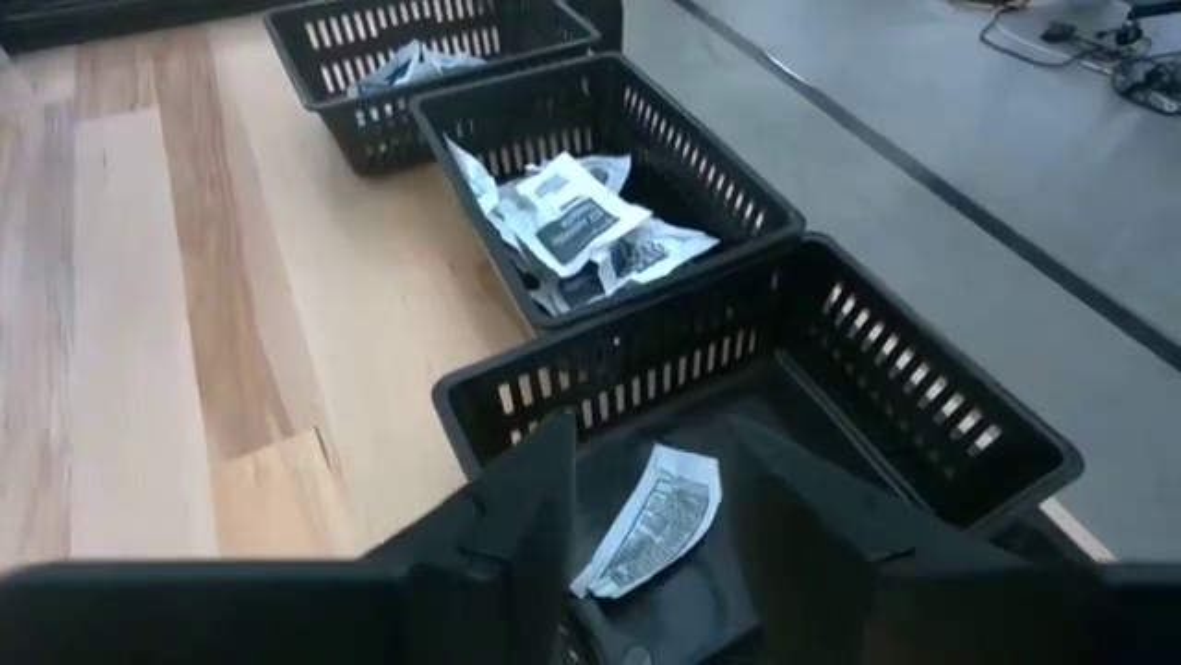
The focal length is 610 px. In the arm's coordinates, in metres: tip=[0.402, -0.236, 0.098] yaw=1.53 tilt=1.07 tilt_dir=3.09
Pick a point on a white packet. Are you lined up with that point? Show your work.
White packet: pixel (661, 523)
Going straight down, the gripper lands at: (615, 611)
Gap right in the picture ≈ 0.015 m
Gap up in the picture ≈ 0.024 m
Picture right, in the arm's axes = (cos(yaw), sin(yaw)) = (cos(1.53), sin(1.53)) = (0.041, 0.999)
Picture up, in the arm's axes = (-sin(yaw), cos(yaw)) = (-0.999, 0.041)
Move = gap right * picture right + gap up * picture up = 0.015 * (0.041, 0.999) + 0.024 * (-0.999, 0.041) = (-0.023, 0.016) m
Goal = tip + move = (0.402, -0.236) + (-0.023, 0.016) = (0.379, -0.220) m
Length of the move = sqrt((-0.023)^2 + 0.016^2) = 0.028 m
Lined up (within 0.02 m)? 0.028 >= 0.02, so no
